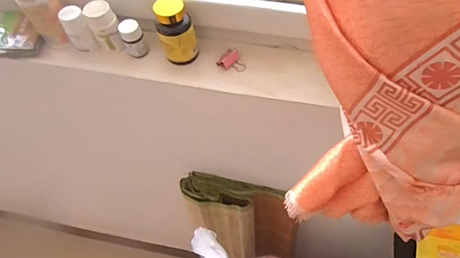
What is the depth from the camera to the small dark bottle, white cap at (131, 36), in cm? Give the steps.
Edge pixels: (126, 19), (141, 58)
Real span across the view ≈ 6.3 cm
Span in pixels = √((141 - 126)² + (58 - 19)²) = 42 px
Focal length ≈ 350 px
Depth = focal length × real span / span in pixels = 350 × 6.3 / 42 = 52.5 cm
